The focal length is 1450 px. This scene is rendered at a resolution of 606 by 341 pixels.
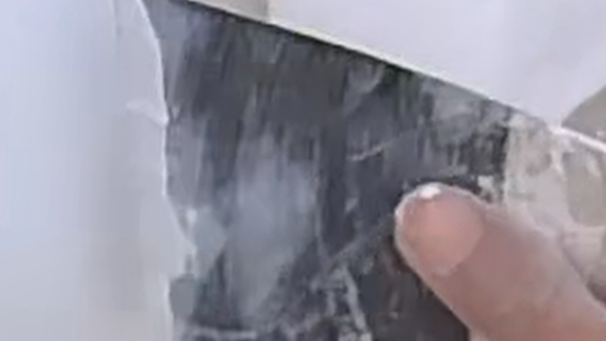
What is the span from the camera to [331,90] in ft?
0.879

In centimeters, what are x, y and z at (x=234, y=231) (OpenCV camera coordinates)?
(-1.4, 1.3, 30.4)

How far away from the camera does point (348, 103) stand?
0.268 meters

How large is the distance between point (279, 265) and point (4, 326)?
2.61 inches

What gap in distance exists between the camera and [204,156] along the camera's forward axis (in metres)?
0.289

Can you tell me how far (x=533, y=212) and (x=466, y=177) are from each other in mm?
15

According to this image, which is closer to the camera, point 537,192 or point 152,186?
point 537,192

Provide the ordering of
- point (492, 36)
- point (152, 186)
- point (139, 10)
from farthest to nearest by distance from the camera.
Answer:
point (492, 36) > point (152, 186) > point (139, 10)

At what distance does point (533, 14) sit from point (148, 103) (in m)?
0.595

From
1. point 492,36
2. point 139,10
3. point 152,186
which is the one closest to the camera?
point 139,10

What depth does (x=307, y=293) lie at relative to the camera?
315 mm

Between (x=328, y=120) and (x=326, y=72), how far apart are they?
0.50 inches

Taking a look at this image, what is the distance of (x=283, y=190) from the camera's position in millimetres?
292

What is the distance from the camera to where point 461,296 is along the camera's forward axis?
0.900ft

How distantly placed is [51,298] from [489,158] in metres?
0.117

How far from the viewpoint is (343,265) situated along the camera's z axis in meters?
0.306

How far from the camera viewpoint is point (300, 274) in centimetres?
31.0

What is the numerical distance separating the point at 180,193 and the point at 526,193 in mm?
72

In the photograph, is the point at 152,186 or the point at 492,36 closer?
the point at 152,186

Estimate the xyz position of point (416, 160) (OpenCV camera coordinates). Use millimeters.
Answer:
(22, -2, 275)

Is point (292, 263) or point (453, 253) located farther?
point (292, 263)

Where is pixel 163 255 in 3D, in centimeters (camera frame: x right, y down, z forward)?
(-3.0, 1.8, 31.4)

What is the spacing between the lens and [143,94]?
0.918ft
